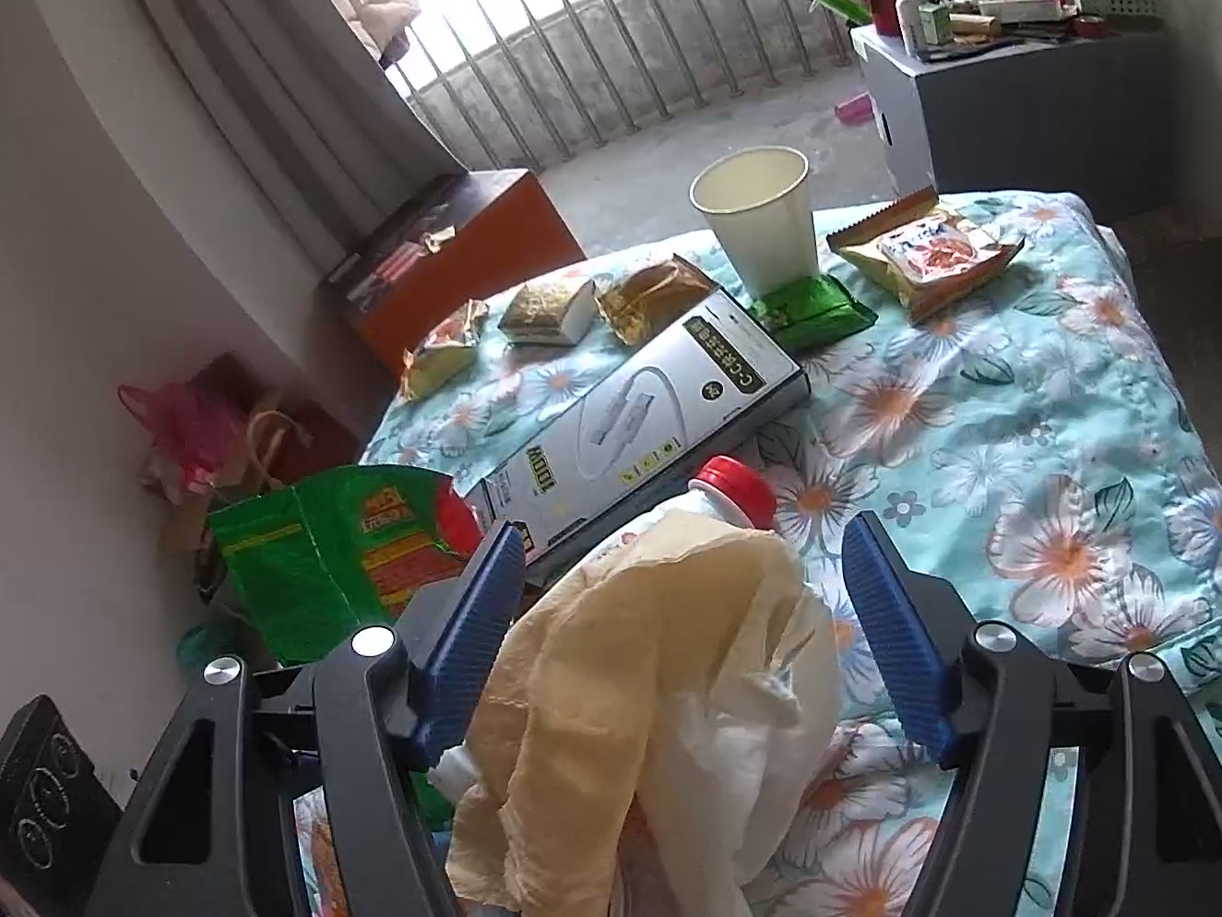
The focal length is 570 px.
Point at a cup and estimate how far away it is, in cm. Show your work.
Position in the image: (779, 244)
Edges: (716, 237), (809, 200)
Apparent span = sqrt((809 - 716)**2 + (237 - 200)**2) = 100 px
True span ~ 6.0 cm
Depth = focal length * true span / apparent span = 570 * 6.0 / 100 = 34.2 cm
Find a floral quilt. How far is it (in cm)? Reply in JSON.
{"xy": [1020, 440], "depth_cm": 23.3}
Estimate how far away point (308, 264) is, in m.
1.216
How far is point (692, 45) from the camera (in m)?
1.942
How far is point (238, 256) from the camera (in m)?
1.005
